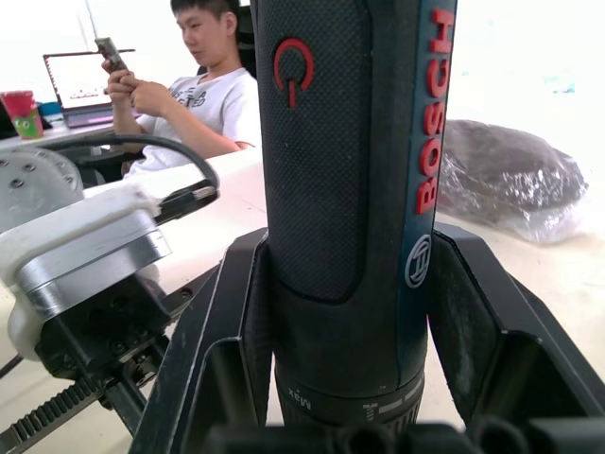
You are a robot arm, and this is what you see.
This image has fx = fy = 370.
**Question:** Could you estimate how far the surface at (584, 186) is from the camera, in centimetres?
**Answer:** 39.3

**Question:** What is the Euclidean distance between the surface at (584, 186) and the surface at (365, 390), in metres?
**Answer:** 0.434

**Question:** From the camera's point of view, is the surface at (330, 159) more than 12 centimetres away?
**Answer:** No

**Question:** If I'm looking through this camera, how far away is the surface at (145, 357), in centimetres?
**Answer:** 14.4

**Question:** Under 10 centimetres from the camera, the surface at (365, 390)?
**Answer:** Yes

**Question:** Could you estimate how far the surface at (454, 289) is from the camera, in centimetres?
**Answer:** 7.0

